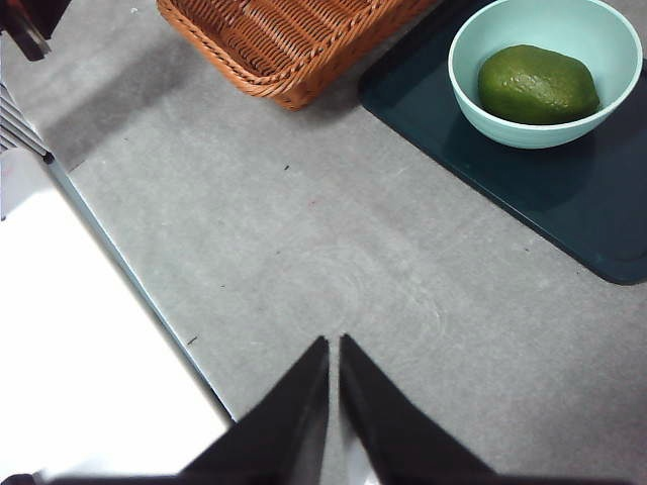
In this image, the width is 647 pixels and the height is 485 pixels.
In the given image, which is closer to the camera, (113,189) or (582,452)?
(582,452)

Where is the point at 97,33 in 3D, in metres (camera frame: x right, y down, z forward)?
(-0.258, -0.229, 0.504)

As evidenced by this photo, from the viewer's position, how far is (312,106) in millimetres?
402

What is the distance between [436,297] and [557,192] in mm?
113

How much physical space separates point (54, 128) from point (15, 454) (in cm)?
30.3

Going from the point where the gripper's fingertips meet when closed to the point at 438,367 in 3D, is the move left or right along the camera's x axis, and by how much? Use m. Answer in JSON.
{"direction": "right", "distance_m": 0.068}

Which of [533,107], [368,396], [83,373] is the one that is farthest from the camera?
[83,373]

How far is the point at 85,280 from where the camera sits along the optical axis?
0.381m

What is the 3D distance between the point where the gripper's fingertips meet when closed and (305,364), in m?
0.021

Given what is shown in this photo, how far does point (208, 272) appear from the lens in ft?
1.180

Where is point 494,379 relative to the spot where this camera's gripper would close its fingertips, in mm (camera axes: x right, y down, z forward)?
(101, 57, 164)

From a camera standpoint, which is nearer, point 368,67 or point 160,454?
point 160,454

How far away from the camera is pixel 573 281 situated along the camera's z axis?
30.0cm

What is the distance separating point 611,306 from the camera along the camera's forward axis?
0.289 meters

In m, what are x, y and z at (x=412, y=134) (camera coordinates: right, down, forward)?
(0.065, -0.085, 0.365)

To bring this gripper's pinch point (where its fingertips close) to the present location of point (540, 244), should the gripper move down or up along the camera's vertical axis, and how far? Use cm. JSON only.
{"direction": "up", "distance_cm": 2.8}

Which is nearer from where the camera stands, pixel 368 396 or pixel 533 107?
pixel 368 396

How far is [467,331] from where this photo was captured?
301 mm

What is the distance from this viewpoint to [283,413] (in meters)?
0.082

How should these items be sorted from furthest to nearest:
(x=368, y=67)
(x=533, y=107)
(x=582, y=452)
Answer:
1. (x=368, y=67)
2. (x=533, y=107)
3. (x=582, y=452)

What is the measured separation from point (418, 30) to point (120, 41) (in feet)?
1.034

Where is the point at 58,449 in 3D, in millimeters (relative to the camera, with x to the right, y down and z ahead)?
(-196, 149, 327)

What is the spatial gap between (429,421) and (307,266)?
26.6 centimetres

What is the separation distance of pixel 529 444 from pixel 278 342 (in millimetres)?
171

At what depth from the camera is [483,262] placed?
317mm

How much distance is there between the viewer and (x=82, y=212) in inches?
16.37

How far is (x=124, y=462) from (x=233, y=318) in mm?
119
